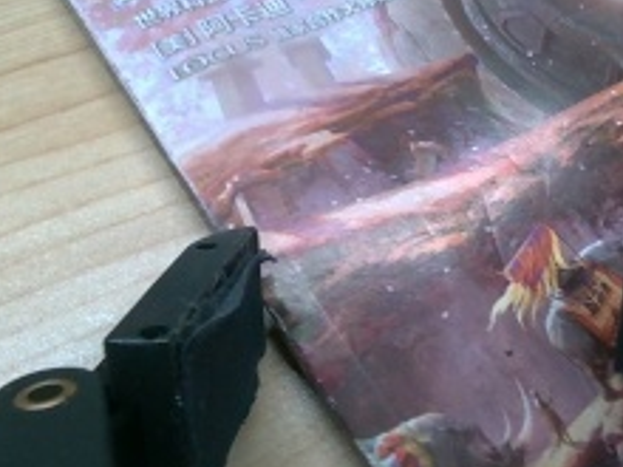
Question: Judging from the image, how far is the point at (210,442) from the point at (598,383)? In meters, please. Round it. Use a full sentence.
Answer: The actual distance between the point at (210,442) and the point at (598,383) is close to 0.06 meters.

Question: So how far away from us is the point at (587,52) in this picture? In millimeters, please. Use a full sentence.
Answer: The depth of the point at (587,52) is 138 millimeters.

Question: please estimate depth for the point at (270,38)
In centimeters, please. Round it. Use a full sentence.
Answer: The depth of the point at (270,38) is 15 centimeters.

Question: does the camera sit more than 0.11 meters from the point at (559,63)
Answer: yep

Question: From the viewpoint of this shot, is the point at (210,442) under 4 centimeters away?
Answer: nope

